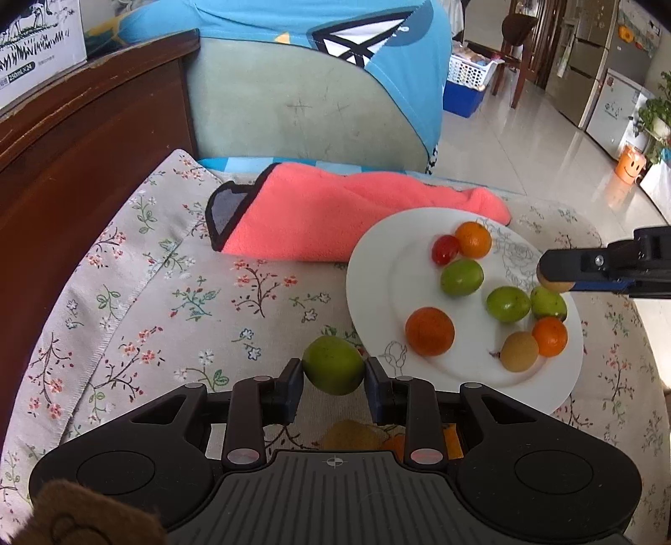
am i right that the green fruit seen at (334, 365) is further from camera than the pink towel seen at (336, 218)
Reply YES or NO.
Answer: NO.
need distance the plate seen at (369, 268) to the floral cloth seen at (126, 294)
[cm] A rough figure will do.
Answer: 20 centimeters.
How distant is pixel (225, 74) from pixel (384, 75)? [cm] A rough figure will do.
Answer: 19 centimeters.
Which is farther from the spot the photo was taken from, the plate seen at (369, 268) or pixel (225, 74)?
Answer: Pixel (225, 74).
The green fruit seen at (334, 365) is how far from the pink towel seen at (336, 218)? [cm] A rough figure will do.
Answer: 15 centimeters.
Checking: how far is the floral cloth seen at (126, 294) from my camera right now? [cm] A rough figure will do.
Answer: 22 centimeters.
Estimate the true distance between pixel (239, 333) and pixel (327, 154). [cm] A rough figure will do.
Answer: 27 centimeters.
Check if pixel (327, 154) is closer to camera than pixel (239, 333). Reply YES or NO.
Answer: NO.
